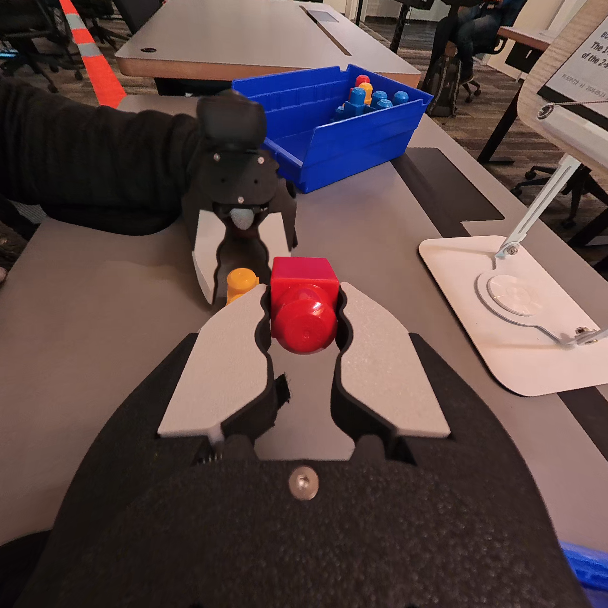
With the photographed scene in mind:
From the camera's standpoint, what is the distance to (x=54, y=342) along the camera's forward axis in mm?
246

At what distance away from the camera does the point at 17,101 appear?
26.1cm

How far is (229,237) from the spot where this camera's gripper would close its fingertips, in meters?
0.244

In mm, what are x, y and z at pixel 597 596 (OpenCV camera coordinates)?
(195, 194, 170)

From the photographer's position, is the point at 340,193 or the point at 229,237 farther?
the point at 340,193

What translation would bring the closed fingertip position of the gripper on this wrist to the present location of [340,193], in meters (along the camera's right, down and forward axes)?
(0.063, -0.180, 0.291)

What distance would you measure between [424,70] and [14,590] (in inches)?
206.30

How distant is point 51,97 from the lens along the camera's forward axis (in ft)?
0.901

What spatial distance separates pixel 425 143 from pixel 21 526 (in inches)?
31.46

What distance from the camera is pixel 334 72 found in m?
0.519

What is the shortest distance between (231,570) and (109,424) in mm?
45

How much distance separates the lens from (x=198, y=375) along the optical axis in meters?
0.077

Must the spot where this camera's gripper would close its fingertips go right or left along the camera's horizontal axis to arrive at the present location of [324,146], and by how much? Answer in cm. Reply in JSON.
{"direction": "right", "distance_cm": 2.9}

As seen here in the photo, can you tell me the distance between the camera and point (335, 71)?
52.0cm

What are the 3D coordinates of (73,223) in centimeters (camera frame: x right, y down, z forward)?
(-30.6, -10.7, 34.0)

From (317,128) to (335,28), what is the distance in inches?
41.15

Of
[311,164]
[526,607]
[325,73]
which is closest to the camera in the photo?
[526,607]

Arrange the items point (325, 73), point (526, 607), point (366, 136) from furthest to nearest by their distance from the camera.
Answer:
point (325, 73), point (366, 136), point (526, 607)

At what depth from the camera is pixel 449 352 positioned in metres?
0.273

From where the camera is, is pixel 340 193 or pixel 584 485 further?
pixel 340 193

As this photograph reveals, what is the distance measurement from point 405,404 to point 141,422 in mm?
68

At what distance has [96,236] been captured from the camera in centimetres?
33.2

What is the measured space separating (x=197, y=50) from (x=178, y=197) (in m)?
0.612

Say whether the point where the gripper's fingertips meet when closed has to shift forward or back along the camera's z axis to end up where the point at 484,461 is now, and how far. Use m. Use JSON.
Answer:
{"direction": "back", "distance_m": 0.087}

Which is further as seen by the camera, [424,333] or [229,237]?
[229,237]

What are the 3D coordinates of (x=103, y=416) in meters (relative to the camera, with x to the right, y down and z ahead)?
(-0.167, 0.094, 0.213)

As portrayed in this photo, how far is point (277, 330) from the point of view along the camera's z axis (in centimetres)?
10.6
